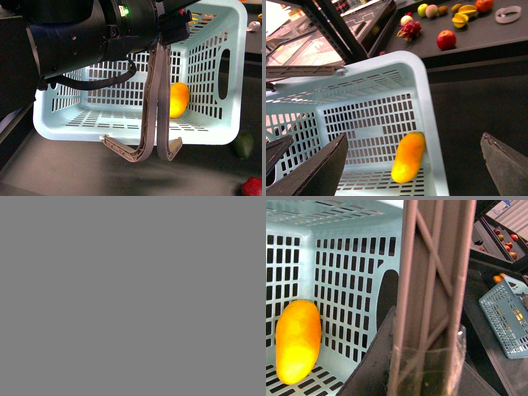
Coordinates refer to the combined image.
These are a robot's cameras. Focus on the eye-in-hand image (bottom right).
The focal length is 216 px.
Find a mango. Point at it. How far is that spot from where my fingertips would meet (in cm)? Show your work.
Where the fingertips would meet: pixel (405, 311), depth ≈ 10.2 cm
Mango: pixel (298, 340), depth ≈ 28.9 cm
Forward = object depth − fingertip depth = 28.9 − 10.2 = 18.7 cm
Right of the fingertips ≈ -12.6 cm
Down from the fingertips ≈ 7.4 cm
Straight-line distance = √(forward² + right² + down²) = √(18.7² + (-12.6)² + 7.4²) = 23.7 cm
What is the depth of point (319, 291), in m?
0.339
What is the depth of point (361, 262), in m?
0.285
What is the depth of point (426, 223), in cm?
6.3
